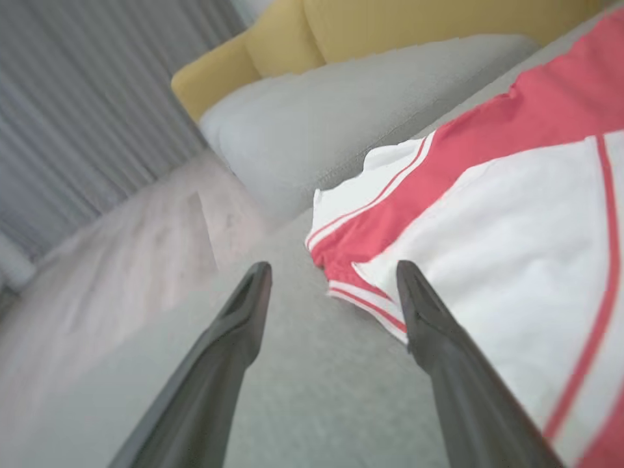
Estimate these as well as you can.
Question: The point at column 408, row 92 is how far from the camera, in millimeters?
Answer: About 535 millimeters from the camera.

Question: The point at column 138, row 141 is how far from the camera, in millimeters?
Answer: About 3275 millimeters from the camera.

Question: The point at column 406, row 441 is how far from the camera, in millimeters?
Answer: About 116 millimeters from the camera.

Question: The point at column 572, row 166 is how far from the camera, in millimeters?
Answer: About 174 millimeters from the camera.

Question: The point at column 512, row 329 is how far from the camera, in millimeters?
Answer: About 127 millimeters from the camera.

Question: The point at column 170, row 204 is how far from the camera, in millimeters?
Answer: About 2268 millimeters from the camera.

